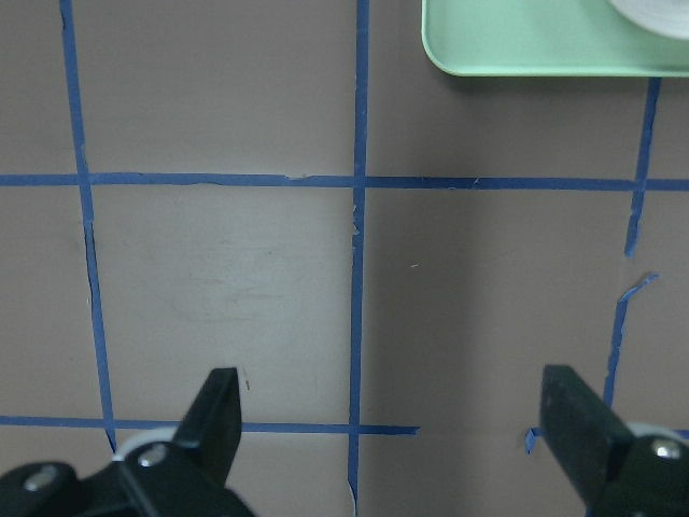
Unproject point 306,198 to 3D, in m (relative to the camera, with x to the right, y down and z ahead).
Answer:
(-0.041, -0.050, 0.435)

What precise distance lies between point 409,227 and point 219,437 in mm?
335

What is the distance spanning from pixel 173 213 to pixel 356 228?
6.31 inches

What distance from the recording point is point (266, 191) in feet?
1.424

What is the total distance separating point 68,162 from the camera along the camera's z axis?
0.432 metres

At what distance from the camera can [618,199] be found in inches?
16.97

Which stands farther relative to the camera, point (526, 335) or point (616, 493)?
point (526, 335)

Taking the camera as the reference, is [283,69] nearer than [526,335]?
Yes

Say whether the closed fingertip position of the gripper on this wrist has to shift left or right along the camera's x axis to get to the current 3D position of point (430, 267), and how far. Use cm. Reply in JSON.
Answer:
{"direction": "right", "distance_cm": 5.7}

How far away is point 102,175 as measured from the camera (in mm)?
433

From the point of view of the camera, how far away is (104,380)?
1.567 ft

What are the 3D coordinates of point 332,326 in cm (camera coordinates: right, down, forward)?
(-1.9, 6.4, 46.1)

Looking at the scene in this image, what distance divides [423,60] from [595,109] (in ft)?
0.485

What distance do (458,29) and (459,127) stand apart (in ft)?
0.249

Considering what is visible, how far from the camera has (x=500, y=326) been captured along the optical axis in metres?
0.459

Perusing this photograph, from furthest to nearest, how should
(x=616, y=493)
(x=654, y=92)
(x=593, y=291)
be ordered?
(x=593, y=291) → (x=654, y=92) → (x=616, y=493)

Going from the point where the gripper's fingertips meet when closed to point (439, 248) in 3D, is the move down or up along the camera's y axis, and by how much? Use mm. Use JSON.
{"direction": "up", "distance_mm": 46}

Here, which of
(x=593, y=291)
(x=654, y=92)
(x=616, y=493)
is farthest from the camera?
(x=593, y=291)

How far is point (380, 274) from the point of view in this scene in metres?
0.449

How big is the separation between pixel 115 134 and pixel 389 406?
1.130 feet

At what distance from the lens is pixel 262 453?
492 mm

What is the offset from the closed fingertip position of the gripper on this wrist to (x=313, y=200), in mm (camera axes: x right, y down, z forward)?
(-46, -87, 276)

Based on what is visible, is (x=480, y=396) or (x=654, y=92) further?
(x=480, y=396)

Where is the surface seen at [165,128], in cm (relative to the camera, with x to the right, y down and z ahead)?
(-15.8, -10.8, 42.4)

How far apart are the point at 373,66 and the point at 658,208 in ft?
0.893

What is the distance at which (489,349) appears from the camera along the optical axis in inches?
18.26

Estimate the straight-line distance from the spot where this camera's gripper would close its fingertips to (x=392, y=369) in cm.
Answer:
31.9
